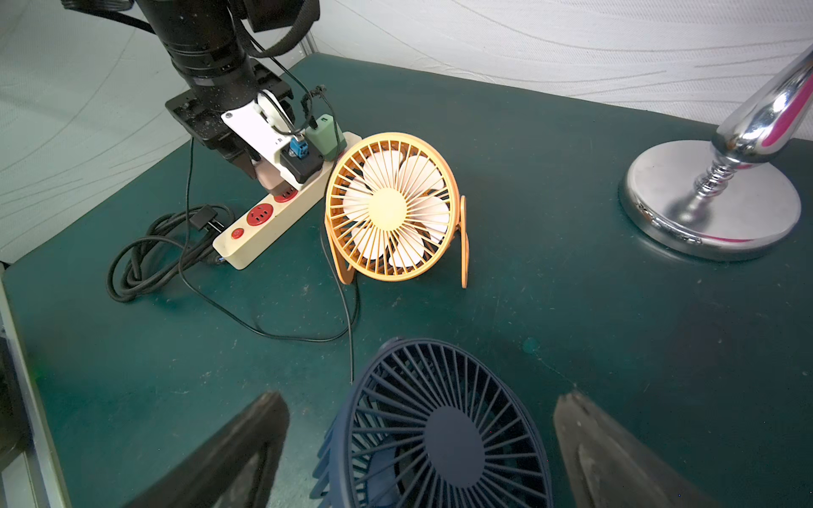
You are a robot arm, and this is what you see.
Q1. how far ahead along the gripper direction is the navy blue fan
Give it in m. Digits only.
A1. 0.039

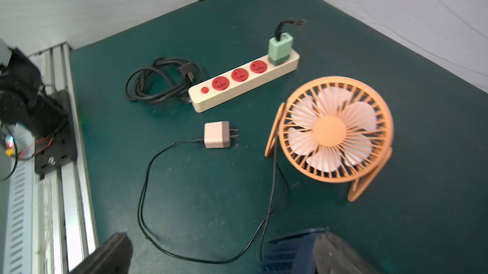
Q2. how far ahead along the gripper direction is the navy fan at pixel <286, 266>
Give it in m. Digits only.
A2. 0.050

